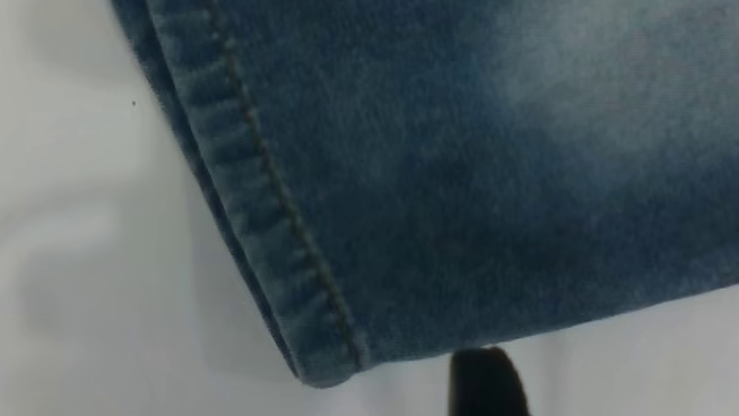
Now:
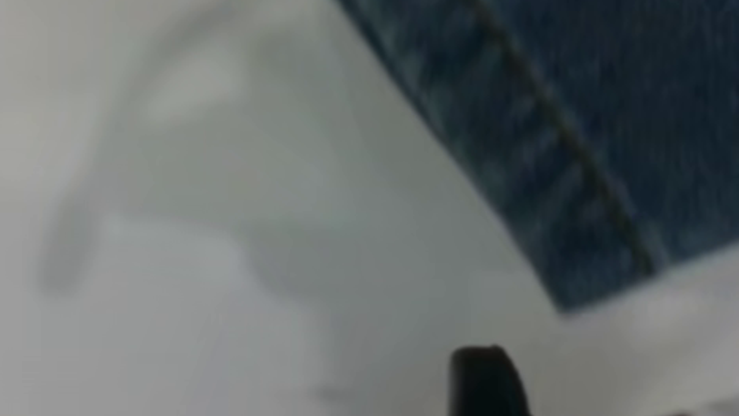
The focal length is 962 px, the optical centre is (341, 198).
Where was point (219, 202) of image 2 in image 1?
[130, 316]
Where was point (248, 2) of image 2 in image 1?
[188, 187]
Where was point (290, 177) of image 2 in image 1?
[185, 309]
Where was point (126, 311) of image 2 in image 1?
[36, 386]
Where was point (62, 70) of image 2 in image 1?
[50, 202]
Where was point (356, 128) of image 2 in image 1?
[238, 285]
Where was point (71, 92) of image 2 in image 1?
[51, 218]
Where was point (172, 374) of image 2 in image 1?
out of view
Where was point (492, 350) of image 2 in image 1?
on the gripper
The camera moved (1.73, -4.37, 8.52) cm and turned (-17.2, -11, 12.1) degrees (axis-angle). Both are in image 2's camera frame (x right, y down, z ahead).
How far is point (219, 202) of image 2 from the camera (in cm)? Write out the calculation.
Same point in image 1: (130, 316)
Lens distortion: small
Corrected for the turn = (130, 316) rotated by (17.2, 11, -12.1) degrees = (316, 48)
Shift in y = 48 - 202 = -154 px
Pixels from centre = 48 - 198 = -150 px
Depth = (focal length × move down - pixels from centre × move ahead) / shift = (962 × (-4.37) - (-150) × 8.52) / (-154) = (-4203.94 - (-1278)) / (-154) = -2925.94 / (-154) = 19.0 cm
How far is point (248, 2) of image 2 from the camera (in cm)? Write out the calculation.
Same point in image 1: (188, 187)
Lens distortion: small
Corrected for the turn = (188, 187) rotated by (17.2, 11, -12.1) degrees = (341, -94)
Shift in y = -94 - 2 = -96 px
Pixels from centre = -94 - 198 = -292 px
Depth = (focal length × move down - pixels from centre × move ahead) / shift = (962 × (-4.37) - (-292) × 8.52) / (-96) = (-4203.94 - (-2487.84)) / (-96) = -1716.1 / (-96) = 17.9 cm
